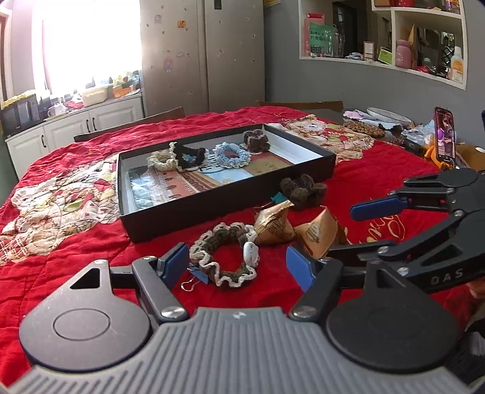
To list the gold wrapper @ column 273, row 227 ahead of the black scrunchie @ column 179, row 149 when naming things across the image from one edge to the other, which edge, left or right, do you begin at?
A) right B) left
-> A
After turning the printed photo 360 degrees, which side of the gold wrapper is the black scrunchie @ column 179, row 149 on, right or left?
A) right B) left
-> B
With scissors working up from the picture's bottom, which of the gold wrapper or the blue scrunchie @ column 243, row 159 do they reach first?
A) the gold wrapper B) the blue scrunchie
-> A
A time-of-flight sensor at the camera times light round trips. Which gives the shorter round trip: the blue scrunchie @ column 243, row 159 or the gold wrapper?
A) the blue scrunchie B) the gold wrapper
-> B
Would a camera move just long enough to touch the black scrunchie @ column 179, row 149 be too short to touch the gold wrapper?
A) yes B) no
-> B
